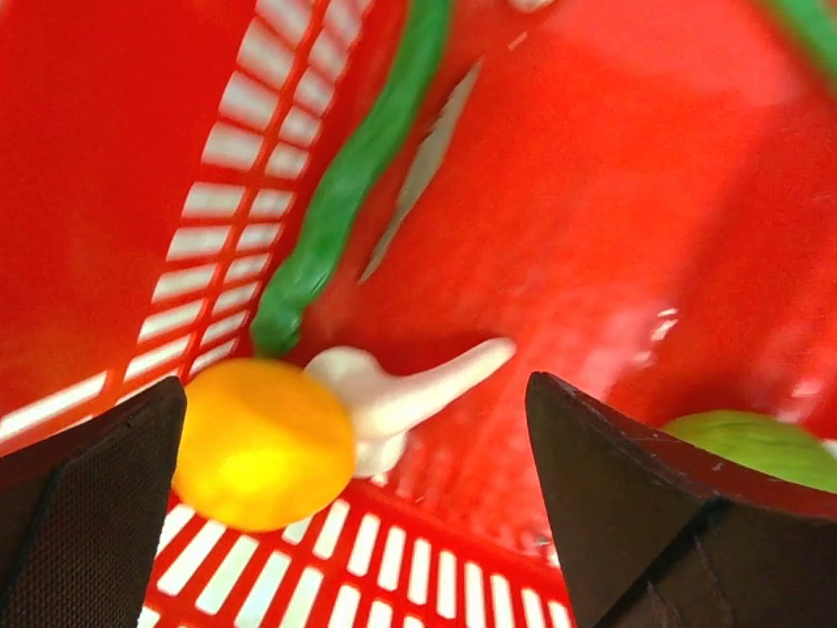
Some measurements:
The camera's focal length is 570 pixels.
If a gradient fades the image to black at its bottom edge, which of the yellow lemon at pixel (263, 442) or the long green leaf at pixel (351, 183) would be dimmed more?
the yellow lemon

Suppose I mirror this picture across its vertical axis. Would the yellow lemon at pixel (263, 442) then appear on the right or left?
right

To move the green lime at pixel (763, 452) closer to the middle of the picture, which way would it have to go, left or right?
left

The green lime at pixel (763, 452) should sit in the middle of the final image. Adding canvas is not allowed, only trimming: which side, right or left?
left

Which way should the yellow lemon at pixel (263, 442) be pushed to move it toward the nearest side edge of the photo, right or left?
left

